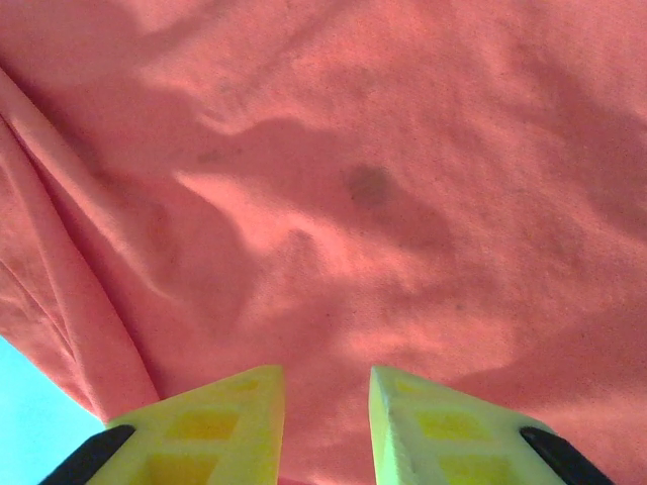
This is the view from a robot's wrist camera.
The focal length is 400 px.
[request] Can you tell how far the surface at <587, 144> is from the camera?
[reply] about 16.9cm
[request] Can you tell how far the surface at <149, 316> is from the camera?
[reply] about 24.3cm
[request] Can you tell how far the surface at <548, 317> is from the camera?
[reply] about 18.4cm
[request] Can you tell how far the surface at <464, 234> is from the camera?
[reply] about 18.8cm
